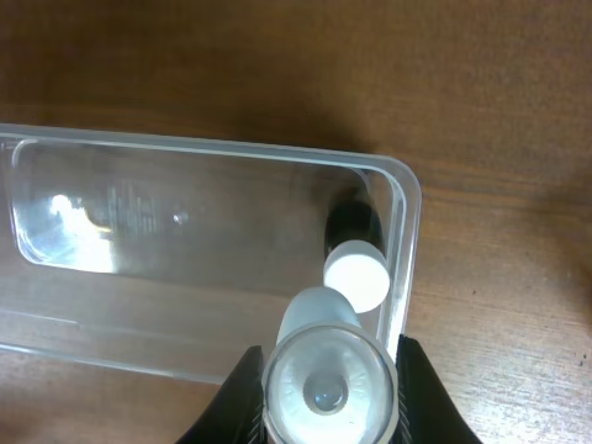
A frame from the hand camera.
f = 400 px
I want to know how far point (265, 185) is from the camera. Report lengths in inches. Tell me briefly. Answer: 12.0 inches.
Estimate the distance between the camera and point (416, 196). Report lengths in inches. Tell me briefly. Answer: 11.4 inches from the camera.
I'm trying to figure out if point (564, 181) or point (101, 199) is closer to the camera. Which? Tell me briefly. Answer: Should be point (564, 181).
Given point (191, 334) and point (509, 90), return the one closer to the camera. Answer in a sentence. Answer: The closer one is point (509, 90).
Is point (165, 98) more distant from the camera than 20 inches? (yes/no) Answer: no
